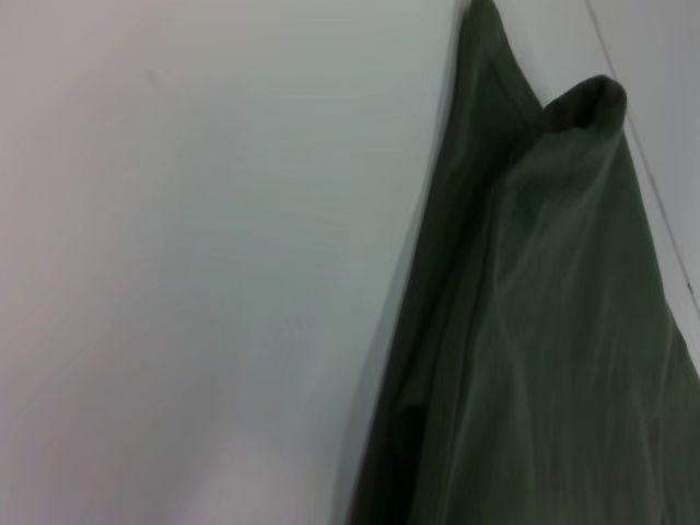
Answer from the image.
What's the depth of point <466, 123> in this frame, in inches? around 10.0 inches
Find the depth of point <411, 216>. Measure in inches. around 8.8 inches
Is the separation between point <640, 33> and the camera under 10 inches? nope
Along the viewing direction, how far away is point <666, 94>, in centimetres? around 52.1 centimetres
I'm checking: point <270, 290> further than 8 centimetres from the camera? yep
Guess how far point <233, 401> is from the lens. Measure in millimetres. around 159 millimetres
